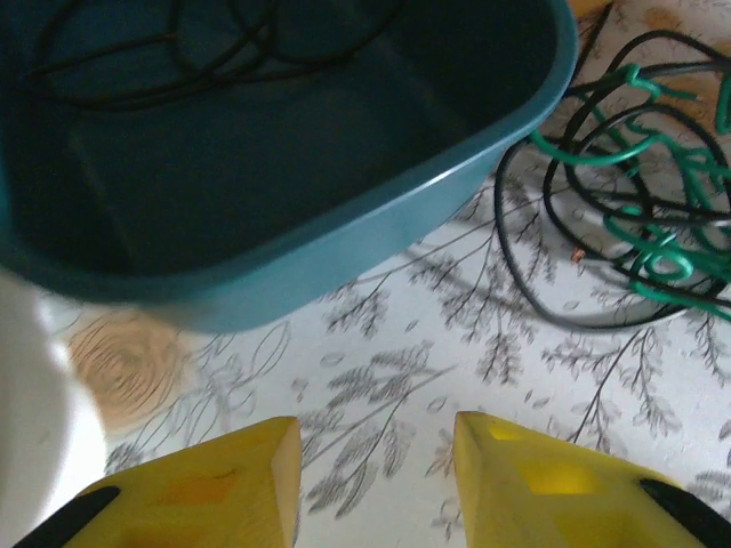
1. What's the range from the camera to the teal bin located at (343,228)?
0.093 meters.
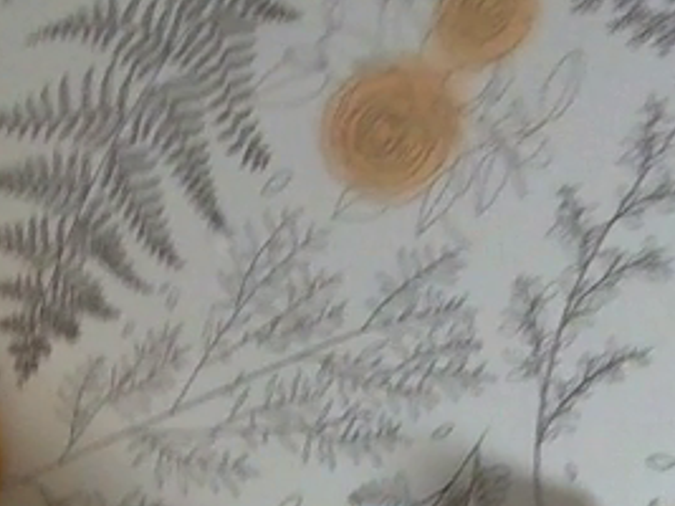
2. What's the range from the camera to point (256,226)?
0.285 meters.
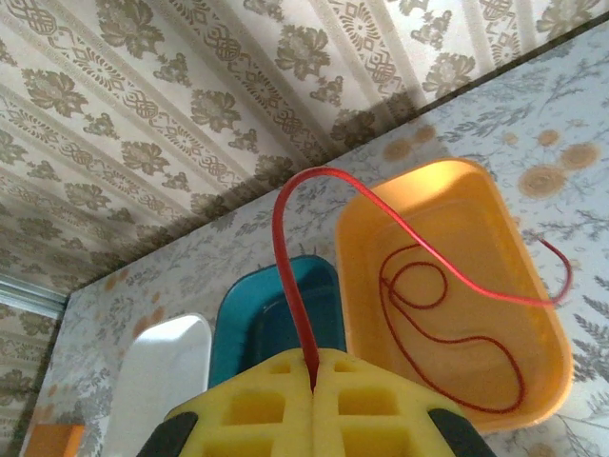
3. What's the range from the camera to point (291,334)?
0.446 meters.
